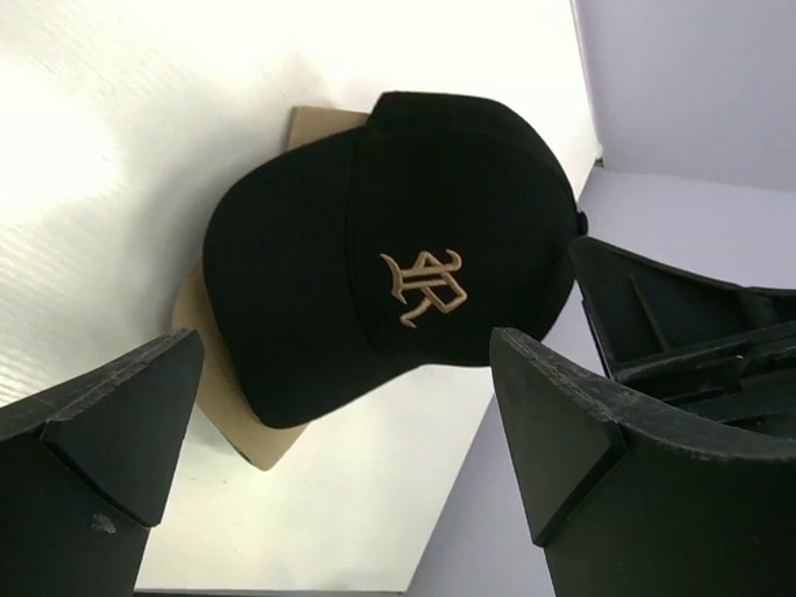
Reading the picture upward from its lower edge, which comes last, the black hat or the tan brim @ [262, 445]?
The black hat.
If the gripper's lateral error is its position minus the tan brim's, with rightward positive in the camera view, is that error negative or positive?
Positive.
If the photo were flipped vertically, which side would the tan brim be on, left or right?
Left.
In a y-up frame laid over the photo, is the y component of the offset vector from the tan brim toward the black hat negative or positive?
Positive.
